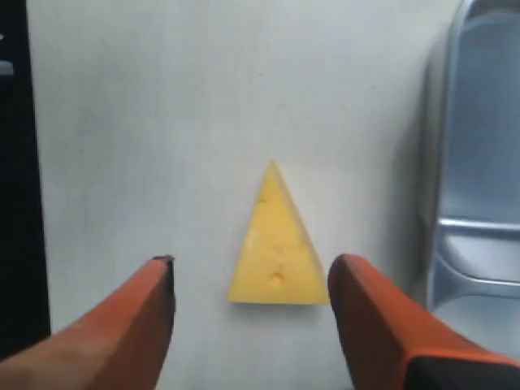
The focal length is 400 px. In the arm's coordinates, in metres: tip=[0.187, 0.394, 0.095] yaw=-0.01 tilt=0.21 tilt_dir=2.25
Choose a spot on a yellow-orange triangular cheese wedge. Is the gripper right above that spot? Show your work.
Yellow-orange triangular cheese wedge: pixel (273, 253)
Spot straight below the gripper: (276, 214)
Gap right in the picture: about -0.001 m
Gap up in the picture: about -0.018 m
Picture right, in the arm's axes = (cos(yaw), sin(yaw)) = (cos(-0.01), sin(-0.01)) = (1.000, -0.010)
Picture up, in the arm's axes = (-sin(yaw), cos(yaw)) = (0.010, 1.000)
Move = gap right * picture right + gap up * picture up = -0.001 * (1.000, -0.010) + (-0.018) * (0.010, 1.000) = (-0.001, -0.018) m
Goal = tip + move = (0.187, 0.394) + (-0.001, -0.018) = (0.186, 0.376) m
Distance to move = sqrt((-0.001)^2 + (-0.018)^2) = 0.018 m
Lined up (within 0.02 m)? 0.018 < 0.02, so yes
